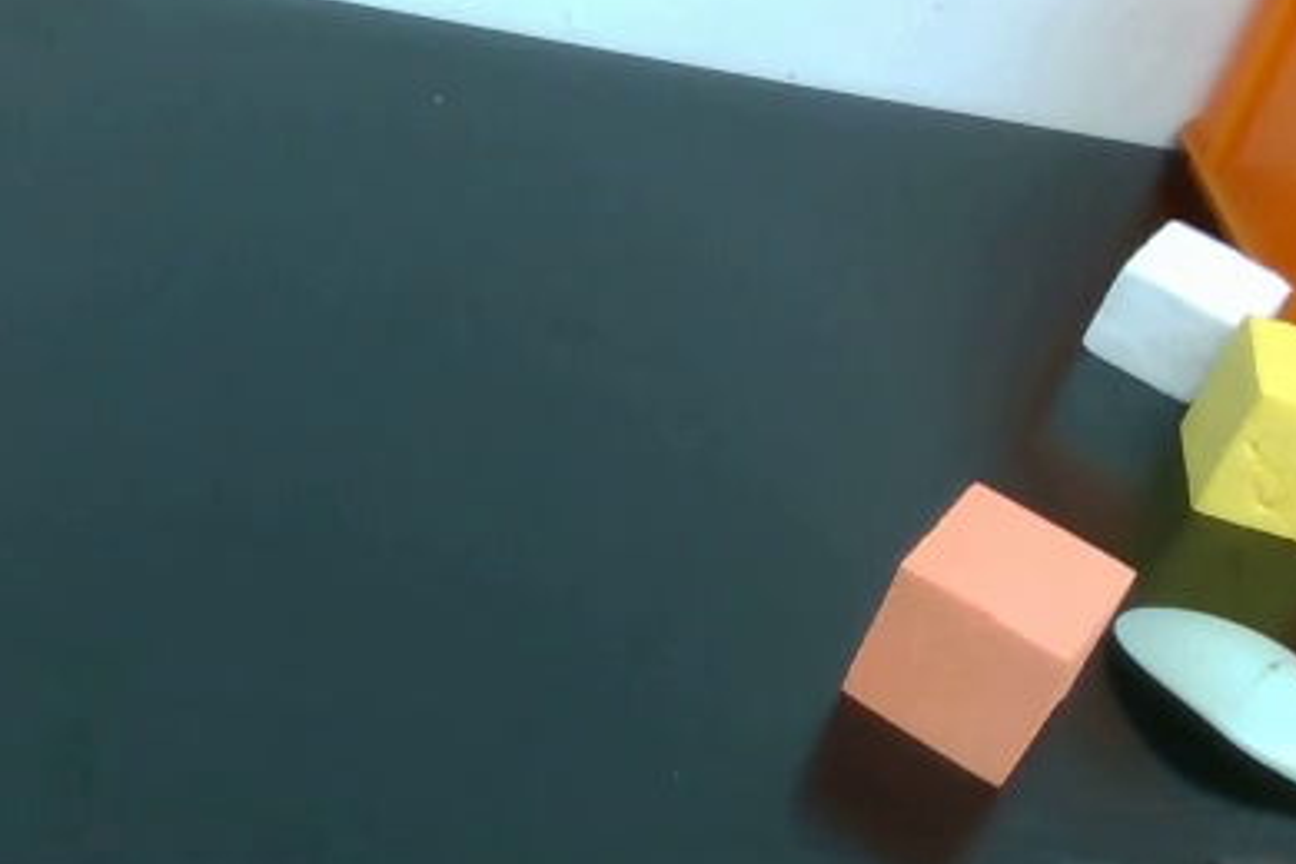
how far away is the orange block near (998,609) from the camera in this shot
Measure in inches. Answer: approximately 15 in
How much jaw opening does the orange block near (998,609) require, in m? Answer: approximately 0.04 m
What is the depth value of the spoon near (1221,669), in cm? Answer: approximately 45 cm
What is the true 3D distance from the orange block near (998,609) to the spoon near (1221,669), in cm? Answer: approximately 9 cm
